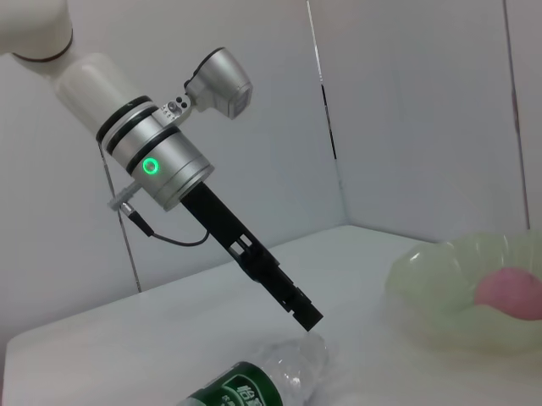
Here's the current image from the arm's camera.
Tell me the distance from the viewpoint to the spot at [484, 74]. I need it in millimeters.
618
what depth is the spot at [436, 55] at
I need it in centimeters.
67.6
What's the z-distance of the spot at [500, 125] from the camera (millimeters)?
620
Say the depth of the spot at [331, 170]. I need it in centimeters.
96.1
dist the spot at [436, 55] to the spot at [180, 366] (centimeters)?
49.9
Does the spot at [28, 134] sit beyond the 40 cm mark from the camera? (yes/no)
Yes.
